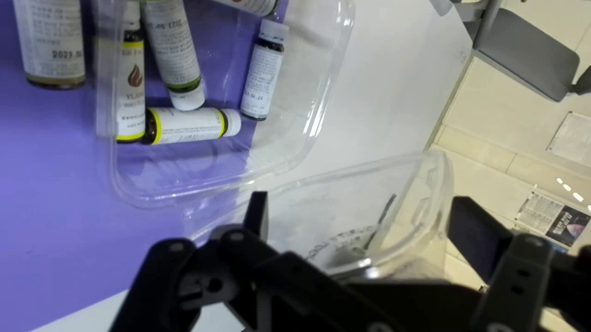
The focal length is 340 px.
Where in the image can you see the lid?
(342, 217)

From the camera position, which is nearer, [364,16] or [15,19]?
[15,19]

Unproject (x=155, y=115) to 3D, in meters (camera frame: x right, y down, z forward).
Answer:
(-0.088, -0.032, 0.211)

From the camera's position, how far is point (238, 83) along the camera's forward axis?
0.914 feet

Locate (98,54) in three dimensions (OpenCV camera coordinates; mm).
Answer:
(-103, -59, 176)

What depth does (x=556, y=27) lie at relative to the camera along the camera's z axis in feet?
12.517

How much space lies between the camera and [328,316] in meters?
0.073

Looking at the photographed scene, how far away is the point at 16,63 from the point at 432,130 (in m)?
0.940

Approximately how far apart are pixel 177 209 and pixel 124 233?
0.045 metres

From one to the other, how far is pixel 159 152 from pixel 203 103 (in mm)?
50

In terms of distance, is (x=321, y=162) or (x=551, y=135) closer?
(x=321, y=162)

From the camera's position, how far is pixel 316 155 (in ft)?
1.499

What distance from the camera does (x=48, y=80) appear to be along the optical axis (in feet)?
0.509

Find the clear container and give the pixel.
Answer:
(303, 69)

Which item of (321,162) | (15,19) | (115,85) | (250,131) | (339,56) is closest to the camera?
(15,19)

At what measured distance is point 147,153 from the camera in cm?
24.1

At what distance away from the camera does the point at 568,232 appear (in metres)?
4.040

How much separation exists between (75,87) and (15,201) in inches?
3.10

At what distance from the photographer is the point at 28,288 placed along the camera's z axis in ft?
0.718
